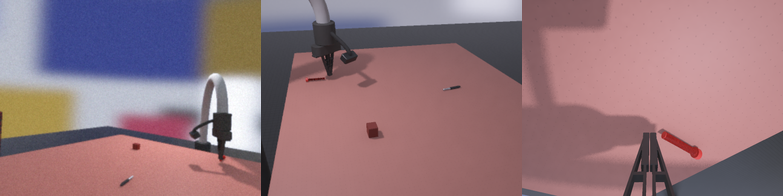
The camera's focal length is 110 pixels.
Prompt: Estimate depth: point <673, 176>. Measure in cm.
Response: 21.5 centimetres.

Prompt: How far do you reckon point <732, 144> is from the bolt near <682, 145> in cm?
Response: 7.9 centimetres.

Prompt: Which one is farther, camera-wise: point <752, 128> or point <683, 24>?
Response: Point <752, 128>.

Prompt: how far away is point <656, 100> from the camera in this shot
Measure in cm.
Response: 12.3 centimetres.

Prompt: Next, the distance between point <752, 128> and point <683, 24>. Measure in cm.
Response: 15.8 centimetres.

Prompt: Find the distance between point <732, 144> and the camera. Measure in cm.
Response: 16.2 centimetres.

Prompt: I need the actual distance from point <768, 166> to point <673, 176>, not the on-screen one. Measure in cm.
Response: 258.1 centimetres.

